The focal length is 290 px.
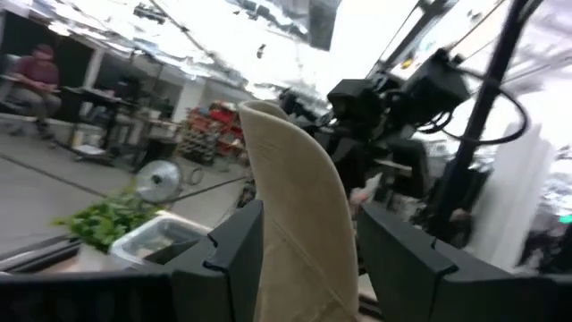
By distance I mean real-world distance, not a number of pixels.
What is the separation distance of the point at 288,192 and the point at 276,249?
3.8 centimetres

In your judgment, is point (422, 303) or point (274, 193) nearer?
point (422, 303)

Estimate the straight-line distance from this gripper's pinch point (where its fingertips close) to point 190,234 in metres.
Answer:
0.443

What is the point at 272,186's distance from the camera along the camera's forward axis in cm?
17.7

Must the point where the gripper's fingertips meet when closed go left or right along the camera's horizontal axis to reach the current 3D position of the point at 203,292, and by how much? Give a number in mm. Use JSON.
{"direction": "left", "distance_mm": 24}

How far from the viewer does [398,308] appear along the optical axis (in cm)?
7.5

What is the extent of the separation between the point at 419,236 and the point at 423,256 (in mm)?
11

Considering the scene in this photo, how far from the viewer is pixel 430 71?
30.5cm

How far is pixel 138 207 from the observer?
0.532m

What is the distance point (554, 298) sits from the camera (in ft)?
0.123

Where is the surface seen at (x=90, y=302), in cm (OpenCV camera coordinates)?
(-2.4, 1.7, 3.5)

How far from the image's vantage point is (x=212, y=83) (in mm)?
4714

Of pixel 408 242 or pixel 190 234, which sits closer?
pixel 408 242

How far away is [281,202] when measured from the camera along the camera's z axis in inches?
6.86

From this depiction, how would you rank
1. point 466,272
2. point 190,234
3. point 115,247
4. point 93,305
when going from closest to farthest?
point 93,305, point 466,272, point 115,247, point 190,234

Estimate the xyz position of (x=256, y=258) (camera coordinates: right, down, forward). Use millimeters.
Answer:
(-10, 29, 88)

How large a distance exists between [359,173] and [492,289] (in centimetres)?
26.6

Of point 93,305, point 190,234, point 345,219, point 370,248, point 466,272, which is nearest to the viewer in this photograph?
point 93,305

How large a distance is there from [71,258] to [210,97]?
448.6 centimetres

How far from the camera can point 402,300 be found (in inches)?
2.87

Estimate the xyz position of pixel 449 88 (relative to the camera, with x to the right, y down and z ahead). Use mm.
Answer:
(169, -80, 302)

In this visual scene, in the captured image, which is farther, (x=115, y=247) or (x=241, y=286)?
(x=115, y=247)

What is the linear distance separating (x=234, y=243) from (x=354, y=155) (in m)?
0.250

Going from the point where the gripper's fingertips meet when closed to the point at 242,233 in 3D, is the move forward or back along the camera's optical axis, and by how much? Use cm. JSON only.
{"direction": "back", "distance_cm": 3.3}

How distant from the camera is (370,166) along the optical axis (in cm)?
31.2

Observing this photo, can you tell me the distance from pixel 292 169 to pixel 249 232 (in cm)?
9.1

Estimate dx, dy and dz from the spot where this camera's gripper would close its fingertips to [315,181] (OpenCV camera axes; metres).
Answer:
(0.005, -0.010, 0.051)
